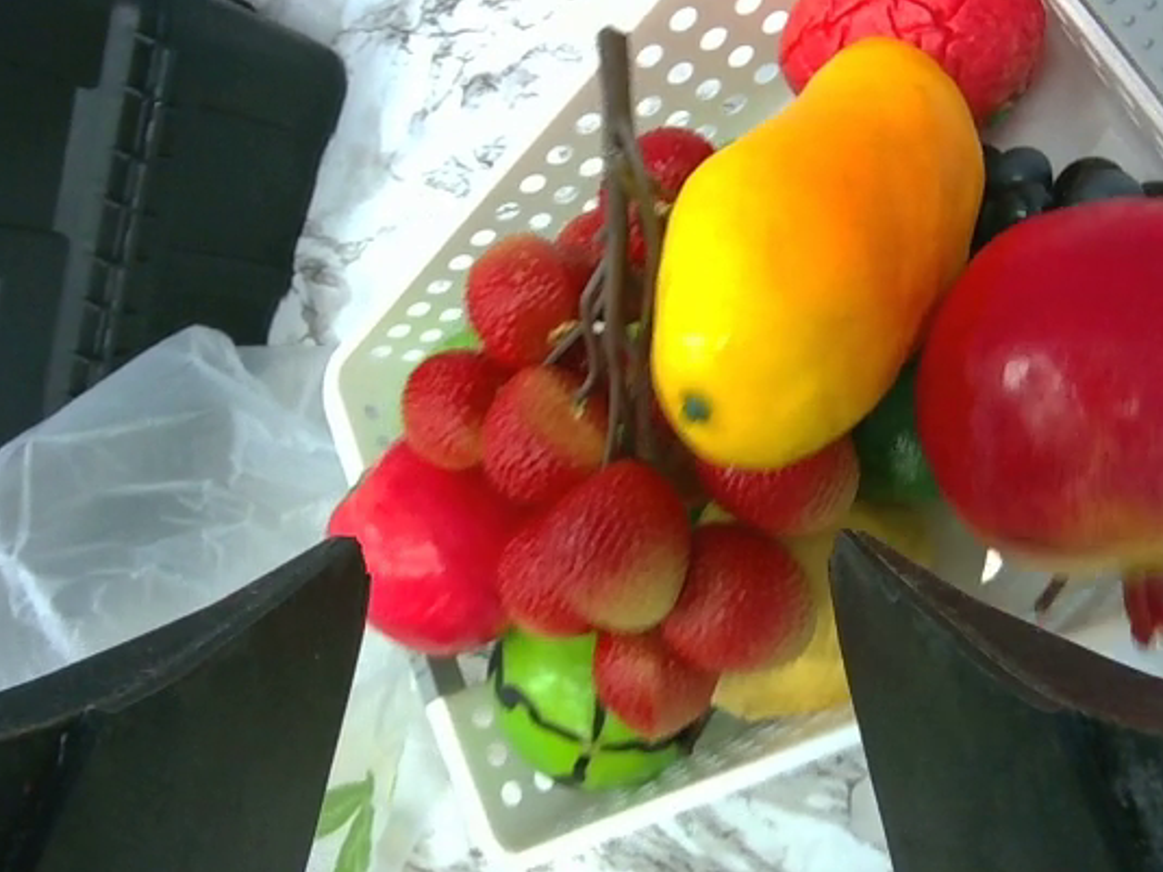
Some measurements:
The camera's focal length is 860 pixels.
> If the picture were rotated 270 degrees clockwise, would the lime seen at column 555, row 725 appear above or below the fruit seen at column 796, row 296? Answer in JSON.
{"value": "below"}
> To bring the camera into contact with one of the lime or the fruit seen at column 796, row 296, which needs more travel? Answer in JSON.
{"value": "the lime"}
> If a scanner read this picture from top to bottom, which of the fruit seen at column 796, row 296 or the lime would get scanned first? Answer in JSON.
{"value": "the fruit"}
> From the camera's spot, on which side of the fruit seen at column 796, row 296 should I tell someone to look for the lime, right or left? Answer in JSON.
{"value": "left"}
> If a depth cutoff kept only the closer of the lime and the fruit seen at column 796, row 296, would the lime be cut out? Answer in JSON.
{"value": "yes"}
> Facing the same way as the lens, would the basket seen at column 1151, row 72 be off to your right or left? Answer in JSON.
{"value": "right"}
